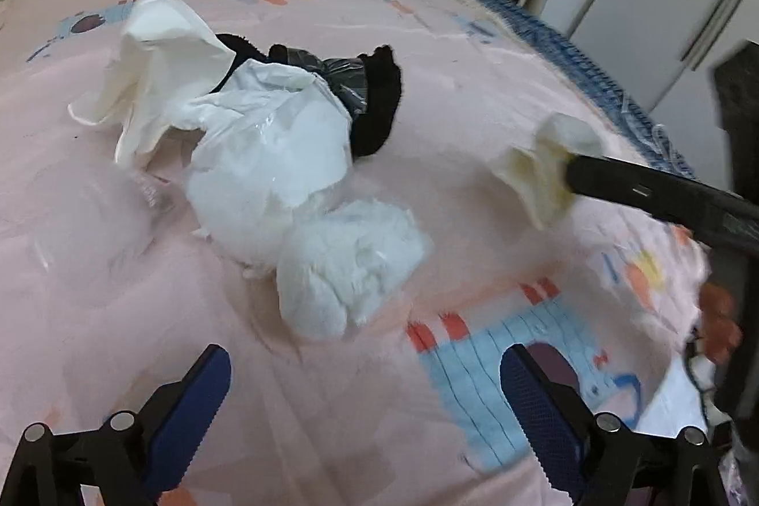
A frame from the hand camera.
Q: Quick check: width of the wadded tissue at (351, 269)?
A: About 4.2 cm.
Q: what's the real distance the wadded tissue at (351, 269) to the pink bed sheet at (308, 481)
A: Looks like 8.2 cm.
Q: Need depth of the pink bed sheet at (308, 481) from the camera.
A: Somewhere near 11.1 cm.
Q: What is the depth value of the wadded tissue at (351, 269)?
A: That's 12.1 cm.
